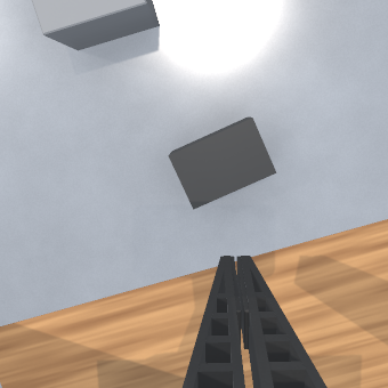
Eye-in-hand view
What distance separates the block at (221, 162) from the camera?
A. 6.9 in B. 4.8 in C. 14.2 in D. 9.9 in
A.
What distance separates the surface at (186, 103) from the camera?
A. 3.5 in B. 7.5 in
B.
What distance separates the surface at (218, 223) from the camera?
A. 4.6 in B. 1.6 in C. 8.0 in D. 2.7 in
C.
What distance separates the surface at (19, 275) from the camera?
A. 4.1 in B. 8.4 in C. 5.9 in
B.
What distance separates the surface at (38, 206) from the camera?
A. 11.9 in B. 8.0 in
B.
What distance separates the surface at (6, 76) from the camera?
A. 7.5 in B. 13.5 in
A.
